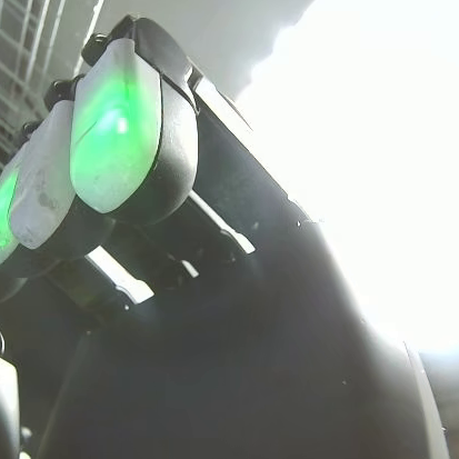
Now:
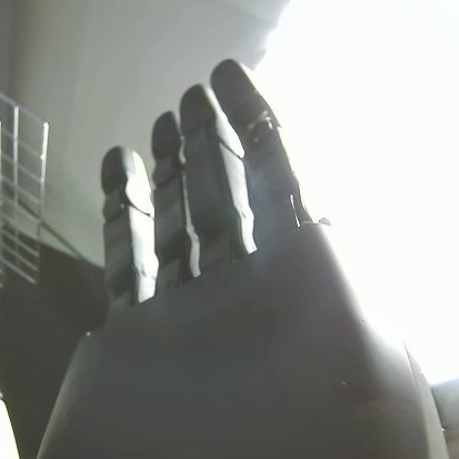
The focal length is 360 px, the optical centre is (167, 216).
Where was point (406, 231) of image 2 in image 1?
[418, 195]
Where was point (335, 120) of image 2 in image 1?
[388, 60]
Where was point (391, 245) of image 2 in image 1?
[400, 207]
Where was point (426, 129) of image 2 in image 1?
out of view
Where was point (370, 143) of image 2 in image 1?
[415, 93]
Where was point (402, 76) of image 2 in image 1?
out of view
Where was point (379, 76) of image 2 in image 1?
[446, 19]
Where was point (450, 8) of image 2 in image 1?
out of view
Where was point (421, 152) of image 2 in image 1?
out of view
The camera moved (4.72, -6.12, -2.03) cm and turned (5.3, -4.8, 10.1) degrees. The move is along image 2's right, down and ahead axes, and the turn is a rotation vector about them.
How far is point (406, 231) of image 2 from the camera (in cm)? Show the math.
Match in image 1: (418, 195)
Lens distortion: small
Corrected for the turn = (418, 195) rotated by (-5.3, 4.8, -10.1) degrees = (458, 179)
Shift in x = 458 − 406 = 52 px
Pixels from centre = 458 − 167 = 291 px
Depth = (focal length × move right − pixels from centre × move ahead) / shift = (360 × 4.72 − 291 × (-2.03)) / 52 = (1699.2 − (-590.73)) / 52 = 2289.93 / 52 = 44.0 cm
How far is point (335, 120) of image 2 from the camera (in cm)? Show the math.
Match in image 1: (388, 60)
Lens distortion: small
Corrected for the turn = (388, 60) rotated by (-5.3, 4.8, -10.1) degrees = (392, 52)
Shift in y = 52 − 120 = -68 px
Pixels from centre = 52 − 216 = -164 px
Depth = (focal length × move down − pixels from centre × move ahead) / shift = (360 × (-6.12) − (-164) × (-2.03)) / (-68) = (-2203.2 − 332.92) / (-68) = -2536.12 / (-68) = 37.3 cm
